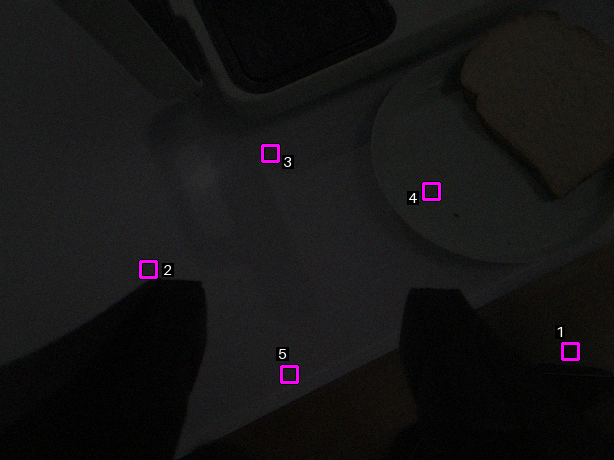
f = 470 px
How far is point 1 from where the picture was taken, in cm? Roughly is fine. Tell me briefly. Point 1 lies at roughly 100cm from the camera.
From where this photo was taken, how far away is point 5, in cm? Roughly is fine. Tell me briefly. From the viewpoint of this photo, point 5 is 33cm away.
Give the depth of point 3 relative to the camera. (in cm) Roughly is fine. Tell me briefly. Measured from the camera, point 3 is 40cm away.
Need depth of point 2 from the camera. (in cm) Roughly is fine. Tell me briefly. The z-distance from the camera to point 2 is 37cm.
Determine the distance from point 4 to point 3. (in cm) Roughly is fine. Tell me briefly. The estimated distance from point 3 to point 4 is 14cm.
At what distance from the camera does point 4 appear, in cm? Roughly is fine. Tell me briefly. Point 4 has a depth from the camera of 36cm.
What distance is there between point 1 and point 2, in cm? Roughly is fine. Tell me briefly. In the real scene, point 1 and point 2 are separated by 96cm, point to point.
